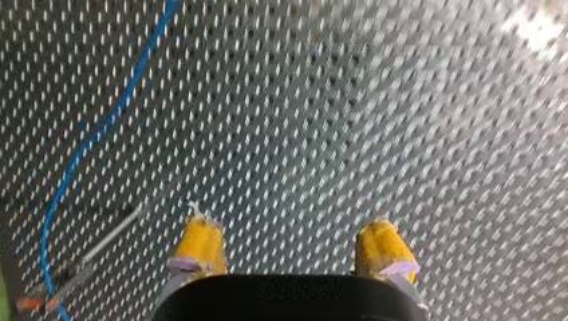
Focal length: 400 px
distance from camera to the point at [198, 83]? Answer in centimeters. 40.6 centimeters
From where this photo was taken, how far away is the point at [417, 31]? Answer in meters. 0.355 meters
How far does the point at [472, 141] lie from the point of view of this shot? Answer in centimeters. 38.2 centimeters
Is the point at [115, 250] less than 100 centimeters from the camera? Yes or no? yes
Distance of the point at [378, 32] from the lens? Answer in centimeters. 36.1 centimeters
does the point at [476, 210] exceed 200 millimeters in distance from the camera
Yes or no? yes
